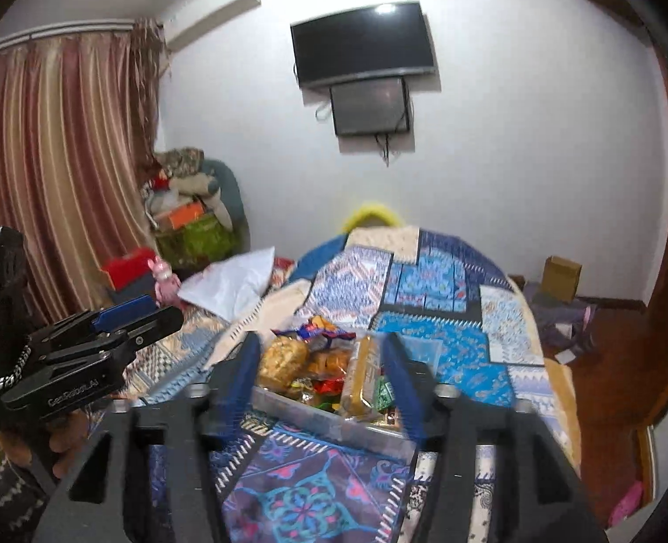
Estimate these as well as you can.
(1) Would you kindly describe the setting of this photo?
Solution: It is an indoor room with pale walls, a striped curtain and a large surface covered in patterned patchwork fabric.
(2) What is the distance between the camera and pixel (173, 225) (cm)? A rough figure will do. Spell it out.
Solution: One hundred thirty-eight centimetres.
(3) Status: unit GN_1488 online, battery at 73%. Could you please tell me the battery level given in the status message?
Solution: 73%
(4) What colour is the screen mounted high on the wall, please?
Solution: The screen on the wall is black.
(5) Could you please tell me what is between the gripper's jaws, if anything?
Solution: A clear container of packaged snacks
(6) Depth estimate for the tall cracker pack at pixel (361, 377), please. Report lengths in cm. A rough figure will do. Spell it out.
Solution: Twenty-eight centimetres.
